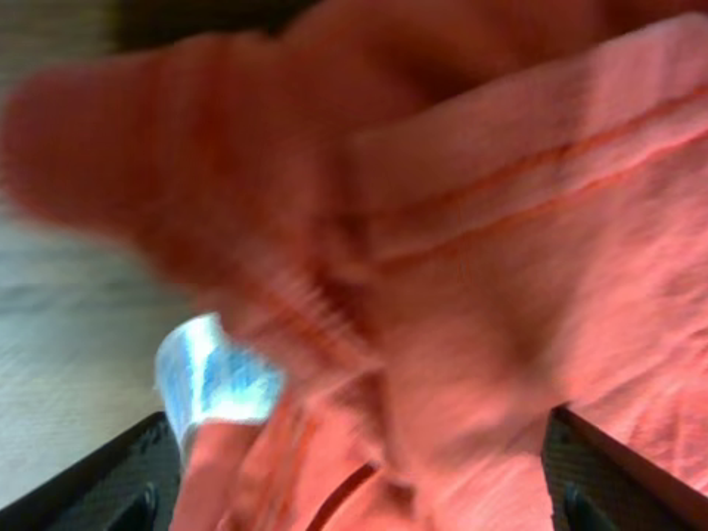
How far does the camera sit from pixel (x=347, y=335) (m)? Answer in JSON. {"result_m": 0.072}
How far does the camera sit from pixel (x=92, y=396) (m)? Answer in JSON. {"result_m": 0.106}
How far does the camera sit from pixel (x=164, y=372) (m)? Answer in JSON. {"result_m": 0.106}
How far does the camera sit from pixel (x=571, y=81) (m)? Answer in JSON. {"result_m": 0.049}
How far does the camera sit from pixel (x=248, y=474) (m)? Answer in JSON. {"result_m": 0.114}
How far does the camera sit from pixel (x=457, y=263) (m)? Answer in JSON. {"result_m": 0.060}
